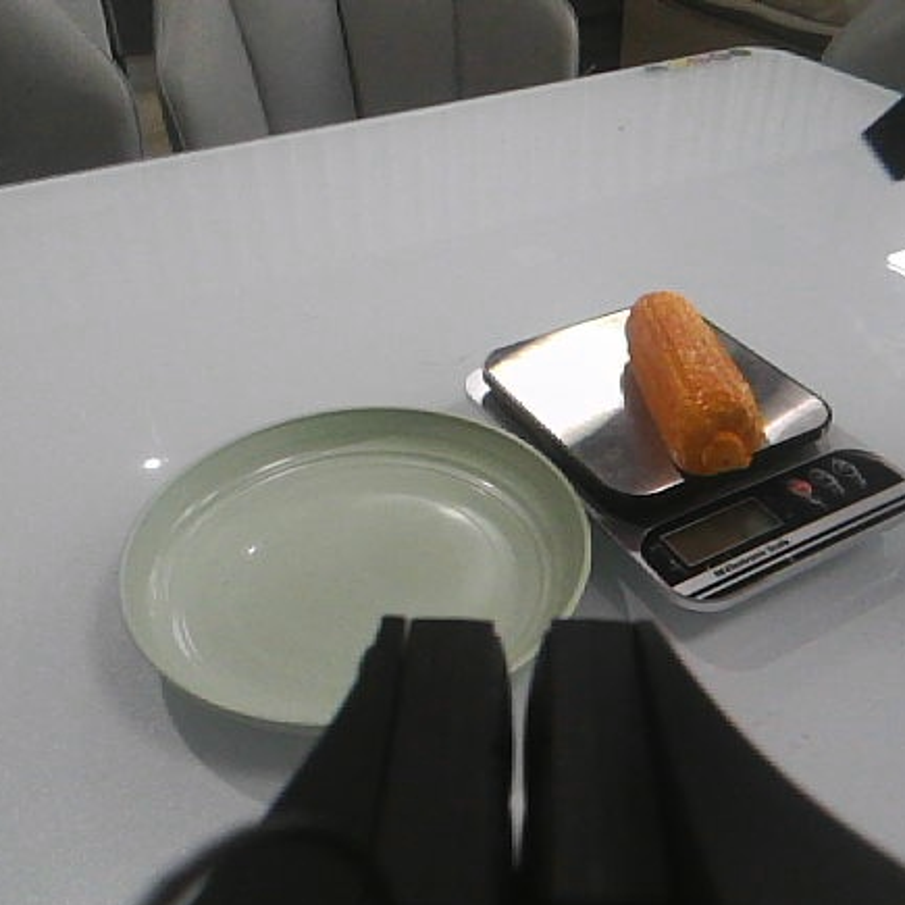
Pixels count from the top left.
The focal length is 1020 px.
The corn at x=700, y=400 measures 4.3 cm across.
